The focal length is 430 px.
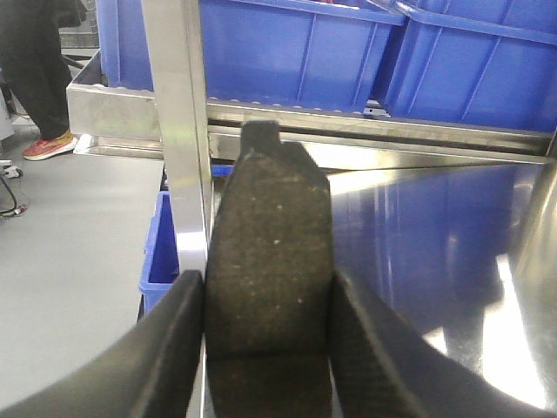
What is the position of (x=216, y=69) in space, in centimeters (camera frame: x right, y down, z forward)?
(-8.8, -19.5, 69.6)

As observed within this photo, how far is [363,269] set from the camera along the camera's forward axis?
1.558 feet

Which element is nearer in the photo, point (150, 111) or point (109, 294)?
point (150, 111)

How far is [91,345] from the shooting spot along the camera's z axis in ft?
4.265

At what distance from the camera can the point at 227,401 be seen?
11.7cm

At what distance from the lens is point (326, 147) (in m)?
0.646

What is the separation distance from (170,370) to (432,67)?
0.715 metres

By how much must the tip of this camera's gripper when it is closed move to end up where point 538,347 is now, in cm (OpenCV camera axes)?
(24.1, 11.3, 27.2)

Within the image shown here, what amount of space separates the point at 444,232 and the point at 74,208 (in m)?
1.716

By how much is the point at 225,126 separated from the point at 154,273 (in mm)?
386

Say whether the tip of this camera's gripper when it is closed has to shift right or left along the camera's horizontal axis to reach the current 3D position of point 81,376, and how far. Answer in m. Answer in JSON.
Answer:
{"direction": "left", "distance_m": 0.030}

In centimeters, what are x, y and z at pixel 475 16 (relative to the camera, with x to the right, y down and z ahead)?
(30.9, -26.2, 65.7)

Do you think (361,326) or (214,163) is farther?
(214,163)

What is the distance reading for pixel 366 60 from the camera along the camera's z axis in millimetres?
711

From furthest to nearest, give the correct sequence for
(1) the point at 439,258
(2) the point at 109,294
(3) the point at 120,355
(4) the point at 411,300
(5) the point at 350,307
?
(2) the point at 109,294
(1) the point at 439,258
(4) the point at 411,300
(5) the point at 350,307
(3) the point at 120,355

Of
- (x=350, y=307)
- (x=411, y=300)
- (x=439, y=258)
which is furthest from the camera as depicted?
(x=439, y=258)

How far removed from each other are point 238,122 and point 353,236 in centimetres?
25.3

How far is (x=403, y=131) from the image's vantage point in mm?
695

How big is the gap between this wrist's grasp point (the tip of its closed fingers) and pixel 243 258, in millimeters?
20

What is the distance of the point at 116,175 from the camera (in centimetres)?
211.1

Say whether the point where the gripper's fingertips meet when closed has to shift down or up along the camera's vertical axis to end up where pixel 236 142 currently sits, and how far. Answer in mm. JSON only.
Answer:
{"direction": "up", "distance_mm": 99}

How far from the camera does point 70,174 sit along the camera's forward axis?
6.930 feet

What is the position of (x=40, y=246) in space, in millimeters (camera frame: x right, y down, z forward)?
(-887, 215, 1668)

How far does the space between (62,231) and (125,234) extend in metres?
0.261

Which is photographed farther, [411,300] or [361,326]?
[411,300]

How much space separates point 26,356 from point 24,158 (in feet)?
4.277

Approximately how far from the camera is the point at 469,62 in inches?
27.29
